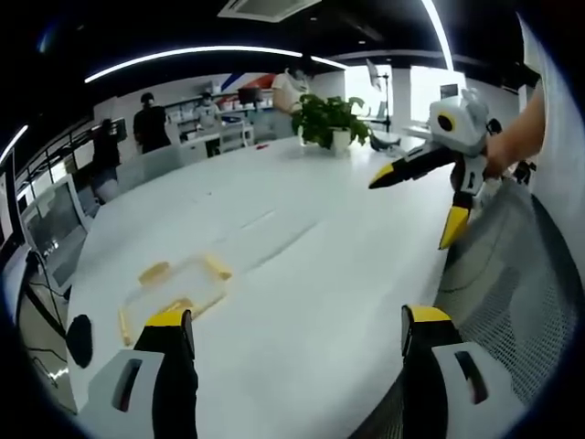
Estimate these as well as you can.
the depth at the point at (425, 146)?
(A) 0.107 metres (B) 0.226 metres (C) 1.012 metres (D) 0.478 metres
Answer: (B)
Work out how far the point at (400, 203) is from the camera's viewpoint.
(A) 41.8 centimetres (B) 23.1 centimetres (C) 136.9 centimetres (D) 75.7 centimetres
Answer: (A)
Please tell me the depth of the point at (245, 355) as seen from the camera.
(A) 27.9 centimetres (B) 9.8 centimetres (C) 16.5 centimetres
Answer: (C)
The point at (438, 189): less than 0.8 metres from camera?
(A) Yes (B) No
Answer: (A)
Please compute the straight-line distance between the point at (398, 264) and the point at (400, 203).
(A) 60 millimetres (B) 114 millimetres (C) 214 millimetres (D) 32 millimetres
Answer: (C)
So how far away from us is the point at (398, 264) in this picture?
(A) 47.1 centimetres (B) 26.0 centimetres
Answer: (B)
